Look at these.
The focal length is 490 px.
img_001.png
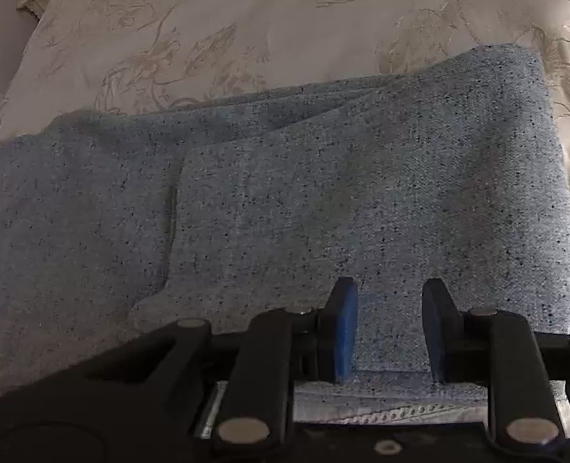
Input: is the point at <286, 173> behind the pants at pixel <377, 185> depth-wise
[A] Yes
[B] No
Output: A
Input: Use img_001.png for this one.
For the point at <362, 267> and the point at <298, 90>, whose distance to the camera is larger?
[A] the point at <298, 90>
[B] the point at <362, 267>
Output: A
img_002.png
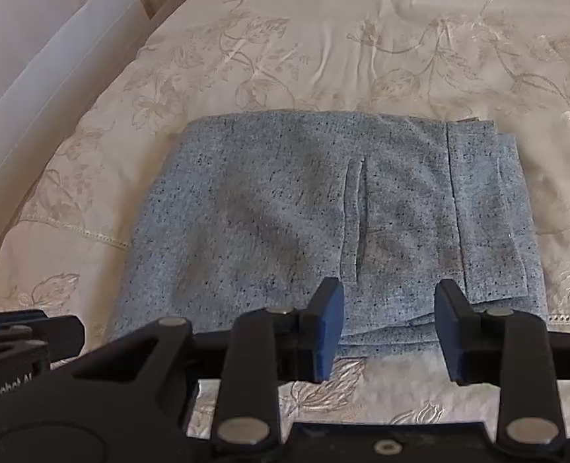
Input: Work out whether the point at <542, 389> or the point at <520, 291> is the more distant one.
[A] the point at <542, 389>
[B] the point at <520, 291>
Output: B
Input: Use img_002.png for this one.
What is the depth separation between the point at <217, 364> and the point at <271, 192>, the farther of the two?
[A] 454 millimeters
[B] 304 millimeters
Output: B
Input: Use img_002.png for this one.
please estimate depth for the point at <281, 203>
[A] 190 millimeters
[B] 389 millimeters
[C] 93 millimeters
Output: B
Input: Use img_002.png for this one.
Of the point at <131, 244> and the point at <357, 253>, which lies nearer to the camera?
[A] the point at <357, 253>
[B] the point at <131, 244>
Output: A
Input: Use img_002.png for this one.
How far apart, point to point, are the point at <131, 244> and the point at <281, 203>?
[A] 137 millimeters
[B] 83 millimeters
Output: A
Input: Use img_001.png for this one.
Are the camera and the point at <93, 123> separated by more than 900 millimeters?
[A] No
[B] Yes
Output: A
